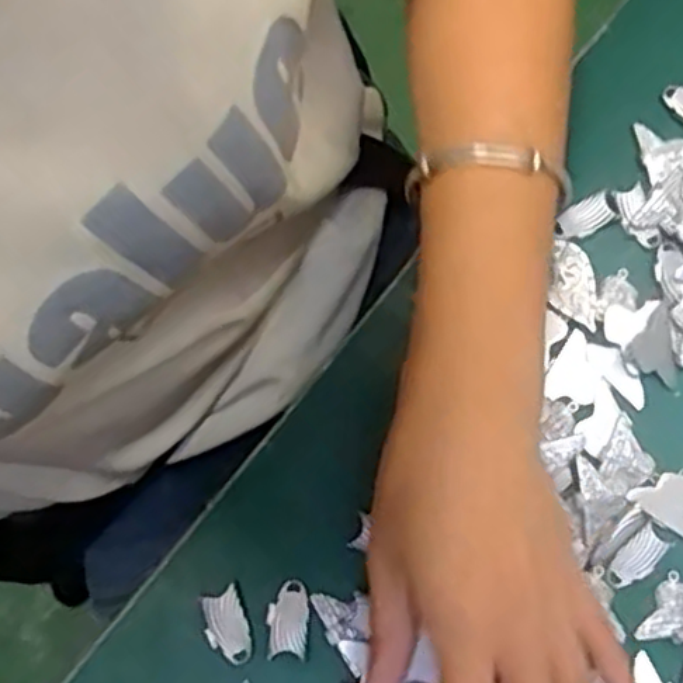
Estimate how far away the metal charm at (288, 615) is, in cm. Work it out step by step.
Endpoints: (289, 581), (285, 654)
Physical span ≈ 2.9 cm
Span in the image = √((289 - 285)² + (654 - 581)²) = 73 px
Focal length ≈ 880 px
Depth = focal length · physical span / span in the image = 880 · 2.9 / 73 = 35.0 cm
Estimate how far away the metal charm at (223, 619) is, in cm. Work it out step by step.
Endpoints: (214, 595), (239, 665)
Physical span ≈ 2.9 cm
Span in the image = √((239 - 214)² + (665 - 595)²) = 74 px
Depth = focal length · physical span / span in the image = 880 · 2.9 / 74 = 34.5 cm
